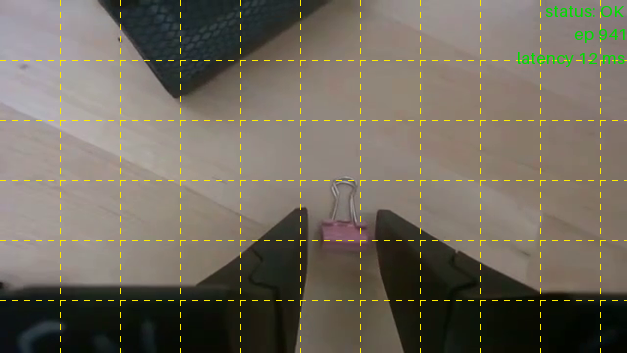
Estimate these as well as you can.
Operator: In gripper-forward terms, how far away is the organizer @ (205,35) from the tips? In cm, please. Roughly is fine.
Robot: 2 centimeters
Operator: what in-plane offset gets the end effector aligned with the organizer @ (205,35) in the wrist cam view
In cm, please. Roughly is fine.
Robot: 5 centimeters to the left and 6 centimeters up
